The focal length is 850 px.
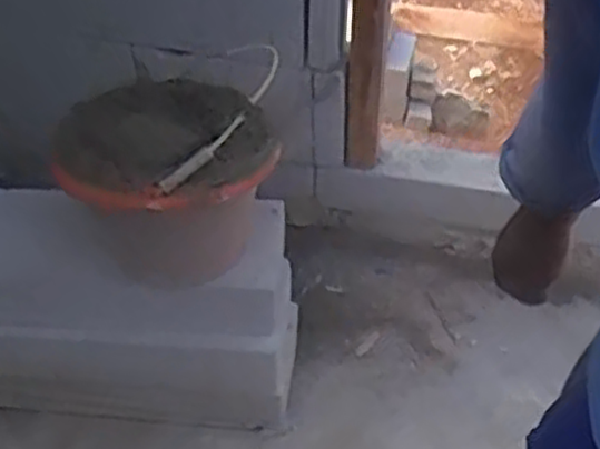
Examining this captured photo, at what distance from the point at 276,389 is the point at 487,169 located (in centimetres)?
53.3

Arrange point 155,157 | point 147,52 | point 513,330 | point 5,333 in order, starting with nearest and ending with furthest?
1. point 155,157
2. point 5,333
3. point 147,52
4. point 513,330

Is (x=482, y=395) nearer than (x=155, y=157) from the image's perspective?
No

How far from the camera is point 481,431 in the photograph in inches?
52.89

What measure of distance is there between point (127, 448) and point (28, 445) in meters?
0.15

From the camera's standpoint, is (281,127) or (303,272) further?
(303,272)

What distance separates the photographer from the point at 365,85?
1368 mm

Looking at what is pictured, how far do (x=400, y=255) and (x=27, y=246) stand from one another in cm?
66.5

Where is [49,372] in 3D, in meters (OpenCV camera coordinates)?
(-0.360, 0.214, 1.255)

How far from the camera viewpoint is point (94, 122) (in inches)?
43.93

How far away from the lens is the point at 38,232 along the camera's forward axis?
125.9 cm

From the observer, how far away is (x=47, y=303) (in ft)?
4.02

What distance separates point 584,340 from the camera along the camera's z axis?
145.4 cm

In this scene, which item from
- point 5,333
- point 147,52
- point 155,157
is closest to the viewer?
point 155,157

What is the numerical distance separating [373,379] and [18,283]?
0.57m

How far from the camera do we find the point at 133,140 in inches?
42.98

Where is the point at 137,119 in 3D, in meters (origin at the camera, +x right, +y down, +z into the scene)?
(-0.209, -0.135, 1.115)

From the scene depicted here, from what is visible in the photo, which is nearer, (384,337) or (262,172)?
(262,172)

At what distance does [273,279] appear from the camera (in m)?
1.25

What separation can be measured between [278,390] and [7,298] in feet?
1.36

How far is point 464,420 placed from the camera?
1.36 metres

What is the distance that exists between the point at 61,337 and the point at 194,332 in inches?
7.22

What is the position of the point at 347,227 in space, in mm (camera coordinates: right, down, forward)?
(89, 5, 1590)
